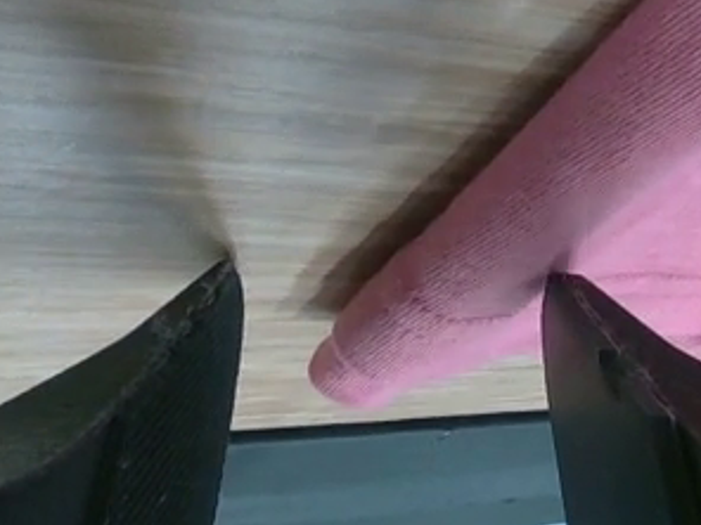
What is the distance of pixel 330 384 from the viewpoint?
16.7cm

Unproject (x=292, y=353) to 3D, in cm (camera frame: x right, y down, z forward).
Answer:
(-1.1, 1.7, 18.6)

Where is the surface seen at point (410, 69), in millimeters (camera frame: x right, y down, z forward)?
(8, -24, 115)

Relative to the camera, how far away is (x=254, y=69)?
0.110 meters

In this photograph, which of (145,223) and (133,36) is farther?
(145,223)

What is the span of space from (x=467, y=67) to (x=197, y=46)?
3.4cm

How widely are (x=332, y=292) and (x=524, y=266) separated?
39 millimetres

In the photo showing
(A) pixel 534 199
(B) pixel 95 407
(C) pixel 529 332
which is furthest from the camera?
(C) pixel 529 332

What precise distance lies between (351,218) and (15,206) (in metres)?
0.048

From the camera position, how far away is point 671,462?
3.12 inches

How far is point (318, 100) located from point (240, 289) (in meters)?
0.043

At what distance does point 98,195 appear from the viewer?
0.127 metres

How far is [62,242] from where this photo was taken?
13.6 cm

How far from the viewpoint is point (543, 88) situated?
0.124 m

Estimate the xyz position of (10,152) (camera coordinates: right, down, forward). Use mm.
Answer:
(-41, -14, 116)

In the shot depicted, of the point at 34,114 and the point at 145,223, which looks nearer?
the point at 34,114

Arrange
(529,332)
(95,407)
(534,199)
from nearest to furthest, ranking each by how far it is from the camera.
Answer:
1. (95,407)
2. (534,199)
3. (529,332)

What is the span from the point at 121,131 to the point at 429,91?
39 millimetres

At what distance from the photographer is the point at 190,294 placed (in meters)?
0.133

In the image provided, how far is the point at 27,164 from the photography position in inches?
4.65

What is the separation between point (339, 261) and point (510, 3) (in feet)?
0.200

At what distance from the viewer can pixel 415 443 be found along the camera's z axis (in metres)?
0.251
